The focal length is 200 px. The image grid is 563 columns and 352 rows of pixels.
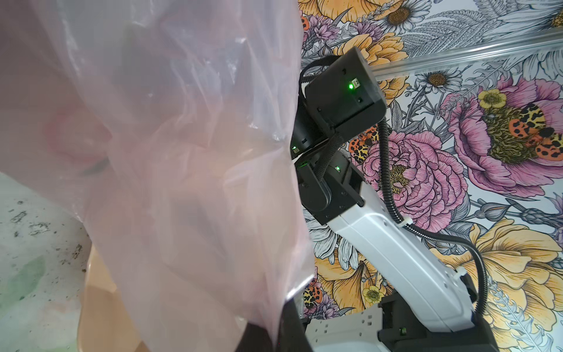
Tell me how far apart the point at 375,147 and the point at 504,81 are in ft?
1.248

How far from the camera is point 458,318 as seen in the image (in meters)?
0.224

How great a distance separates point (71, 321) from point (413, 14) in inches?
32.94

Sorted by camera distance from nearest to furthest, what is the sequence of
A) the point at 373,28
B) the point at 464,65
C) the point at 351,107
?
the point at 351,107, the point at 373,28, the point at 464,65

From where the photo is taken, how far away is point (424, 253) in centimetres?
23.6

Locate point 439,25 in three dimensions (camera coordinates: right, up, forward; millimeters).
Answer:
(458, 372, 546)

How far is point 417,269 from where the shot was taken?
0.745 feet

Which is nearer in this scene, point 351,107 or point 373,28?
point 351,107

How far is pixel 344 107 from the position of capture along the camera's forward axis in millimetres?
185

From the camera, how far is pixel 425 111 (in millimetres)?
671

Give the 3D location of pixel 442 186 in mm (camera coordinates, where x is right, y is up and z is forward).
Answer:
(534, -49, 627)

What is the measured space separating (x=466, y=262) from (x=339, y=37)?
0.735 metres

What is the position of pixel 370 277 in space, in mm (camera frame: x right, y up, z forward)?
(335, -353, 689)

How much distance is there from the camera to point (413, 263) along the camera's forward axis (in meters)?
0.227

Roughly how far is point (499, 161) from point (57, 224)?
0.939 m

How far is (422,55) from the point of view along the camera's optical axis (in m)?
0.662

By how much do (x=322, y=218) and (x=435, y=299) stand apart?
0.155 metres

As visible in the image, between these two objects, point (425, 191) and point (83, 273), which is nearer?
point (83, 273)

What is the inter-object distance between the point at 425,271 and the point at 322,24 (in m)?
0.609

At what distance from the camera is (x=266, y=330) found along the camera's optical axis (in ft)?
0.219

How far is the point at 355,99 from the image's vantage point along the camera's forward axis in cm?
17.6

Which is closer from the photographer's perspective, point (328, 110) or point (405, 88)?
point (328, 110)

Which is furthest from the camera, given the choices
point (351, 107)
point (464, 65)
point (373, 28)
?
point (464, 65)
